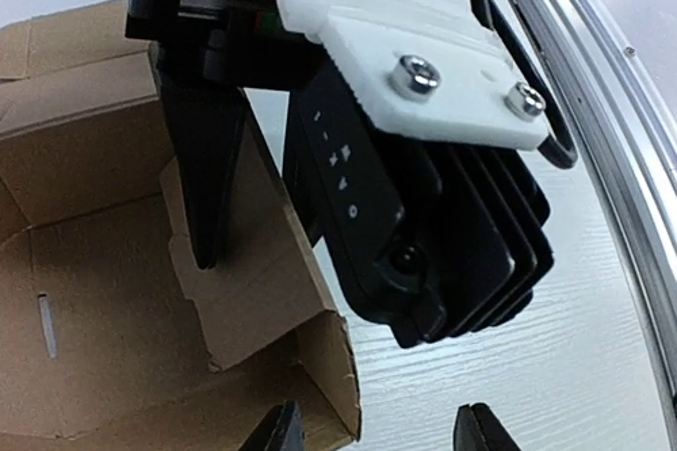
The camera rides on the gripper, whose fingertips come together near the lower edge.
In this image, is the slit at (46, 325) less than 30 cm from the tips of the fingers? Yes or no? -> Yes
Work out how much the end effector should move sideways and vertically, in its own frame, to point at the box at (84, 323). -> 13.1 cm to the left / 3.8 cm down
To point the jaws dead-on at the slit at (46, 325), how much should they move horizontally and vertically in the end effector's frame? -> 14.9 cm to the left / 3.6 cm down
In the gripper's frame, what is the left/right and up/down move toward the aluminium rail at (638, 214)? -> 17.7 cm to the right / 4.8 cm down
